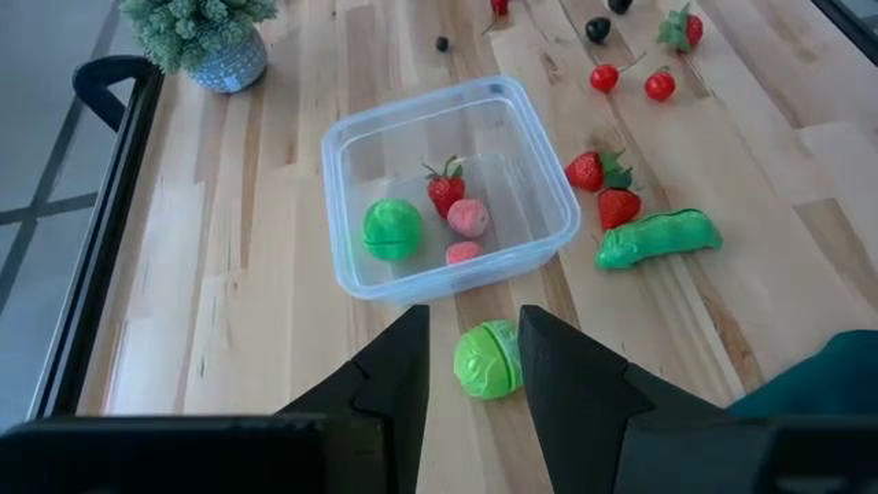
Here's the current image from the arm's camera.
Which direction, left or right as seen in the image, should the strawberry near 445,188 be nudged to get it farther from the green pod near 656,236?
left

Which direction, right or left, would a camera pan that heads away from the green pod near 656,236?
left

